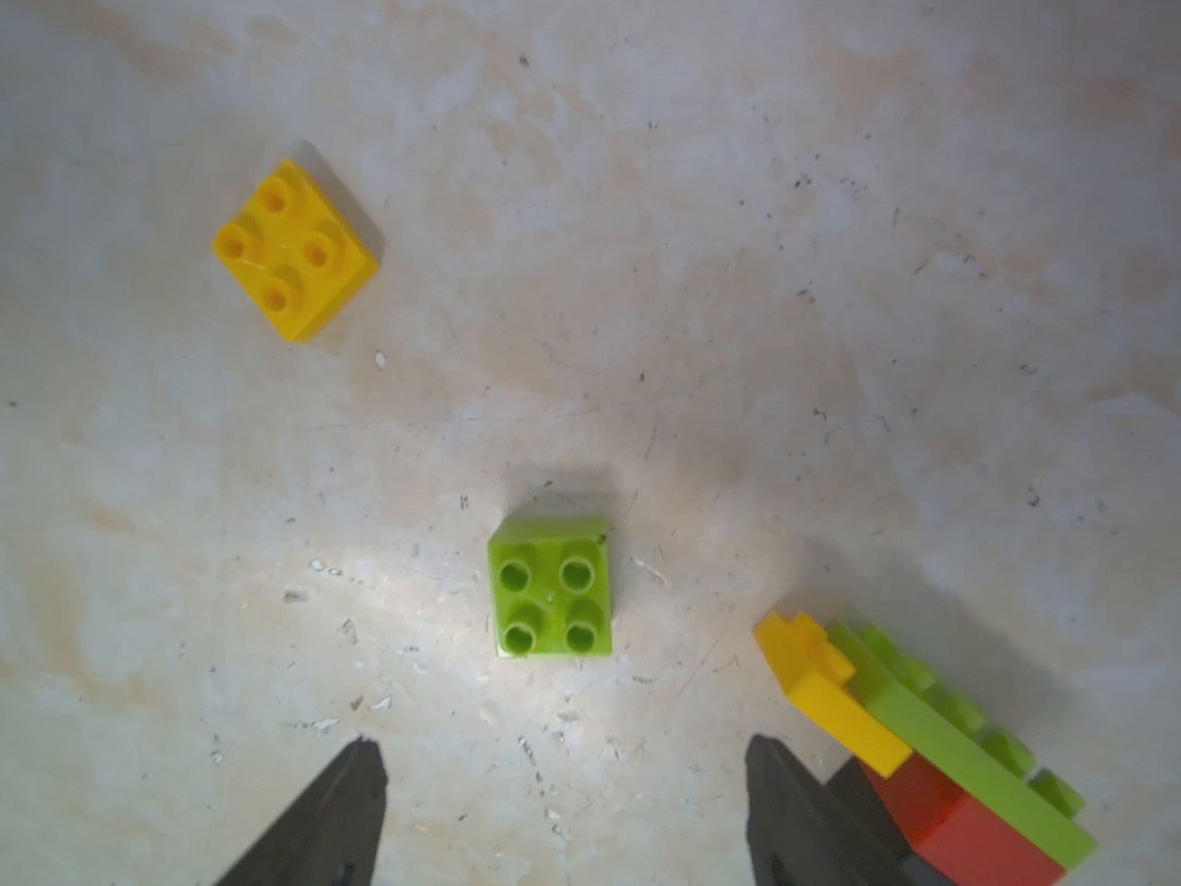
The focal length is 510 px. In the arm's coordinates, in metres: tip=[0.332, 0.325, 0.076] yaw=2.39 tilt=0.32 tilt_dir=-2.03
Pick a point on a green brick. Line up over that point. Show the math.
Green brick: pixel (544, 554)
Going straight down, the gripper lands at: (585, 640)
Offset right in the picture ≈ -0.011 m
Offset up in the picture ≈ 0.021 m
Picture right, in the arm's axes = (cos(yaw), sin(yaw)) = (cos(2.39), sin(2.39)) = (-0.731, 0.683)
Picture up, in the arm's axes = (-sin(yaw), cos(yaw)) = (-0.683, -0.731)
Move = offset right * picture right + offset up * picture up = -0.011 * (-0.731, 0.683) + 0.021 * (-0.683, -0.731) = (-0.006, -0.023) m
Goal = tip + move = (0.332, 0.325) + (-0.006, -0.023) = (0.326, 0.302) m
Length of the move = sqrt((-0.006)^2 + (-0.023)^2) = 0.024 m
Lined up already (within 0.02 m)? 0.024 >= 0.02, so no
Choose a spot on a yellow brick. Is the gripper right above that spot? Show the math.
Yellow brick: pixel (287, 246)
Going straight down, the gripper lands at: (585, 640)
Offset right in the picture ≈ -0.082 m
Offset up in the picture ≈ 0.096 m
Picture right, in the arm's axes = (cos(yaw), sin(yaw)) = (cos(2.39), sin(2.39)) = (-0.731, 0.683)
Picture up, in the arm's axes = (-sin(yaw), cos(yaw)) = (-0.683, -0.731)
Move = offset right * picture right + offset up * picture up = -0.082 * (-0.731, 0.683) + 0.096 * (-0.683, -0.731) = (-0.006, -0.126) m
Goal = tip + move = (0.332, 0.325) + (-0.006, -0.126) = (0.326, 0.199) m
Length of the move = sqrt((-0.006)^2 + (-0.126)^2) = 0.126 m
Lined up (within 0.02 m)? 0.126 >= 0.02, so no
